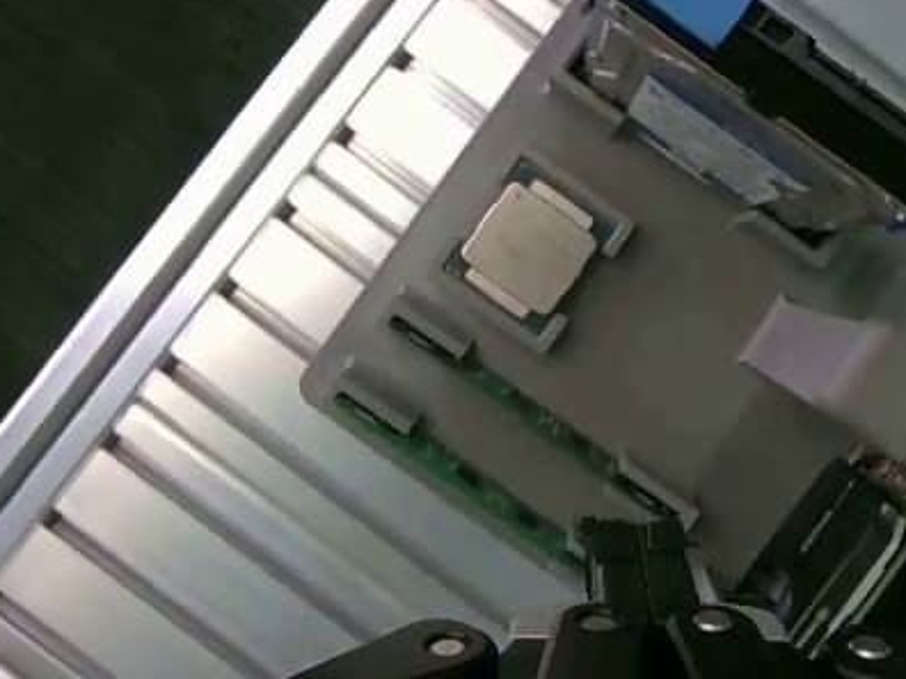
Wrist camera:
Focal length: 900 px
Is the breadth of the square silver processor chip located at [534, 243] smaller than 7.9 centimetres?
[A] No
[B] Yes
[B] Yes
